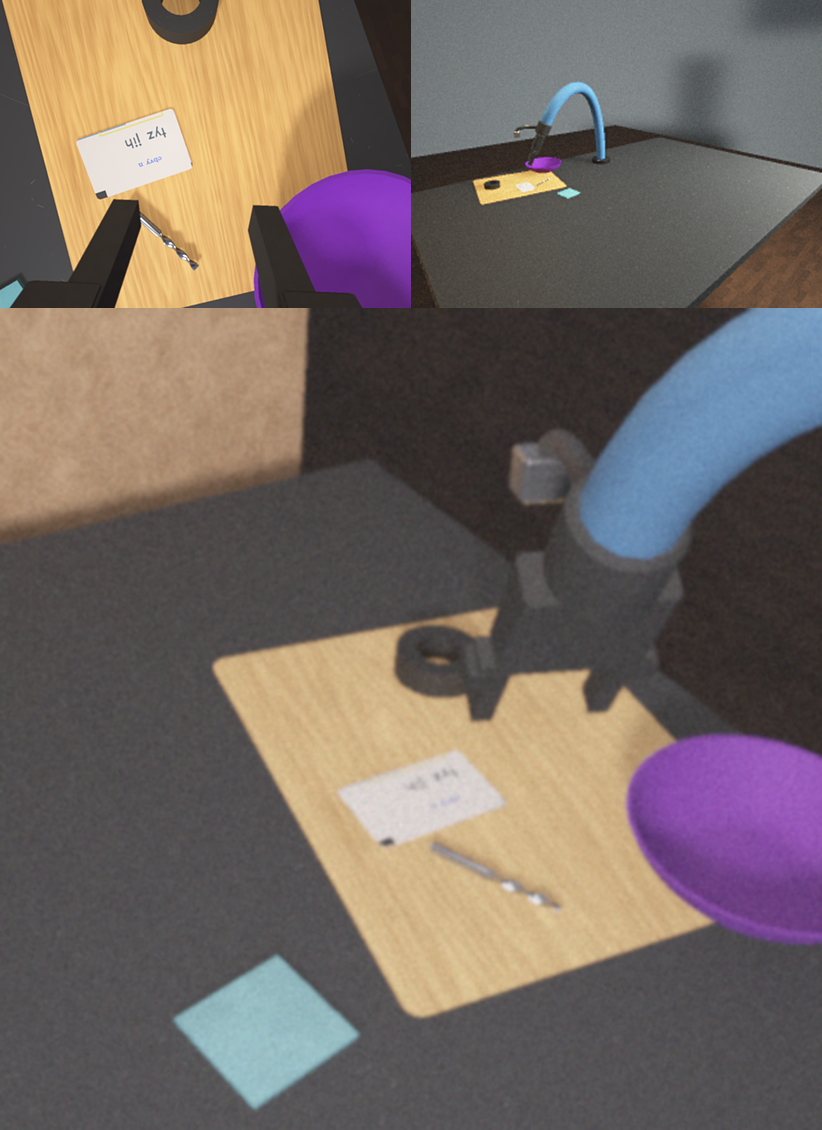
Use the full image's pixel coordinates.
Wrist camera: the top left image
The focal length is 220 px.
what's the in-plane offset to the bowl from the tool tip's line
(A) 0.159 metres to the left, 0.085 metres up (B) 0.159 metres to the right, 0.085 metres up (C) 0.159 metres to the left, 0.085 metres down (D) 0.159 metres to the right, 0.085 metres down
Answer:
(D)
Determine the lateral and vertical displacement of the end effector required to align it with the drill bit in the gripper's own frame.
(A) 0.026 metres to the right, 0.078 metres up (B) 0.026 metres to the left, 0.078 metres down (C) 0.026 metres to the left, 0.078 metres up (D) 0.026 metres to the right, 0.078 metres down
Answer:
(B)
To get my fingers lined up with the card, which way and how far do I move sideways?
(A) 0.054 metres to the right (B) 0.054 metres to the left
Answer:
(B)
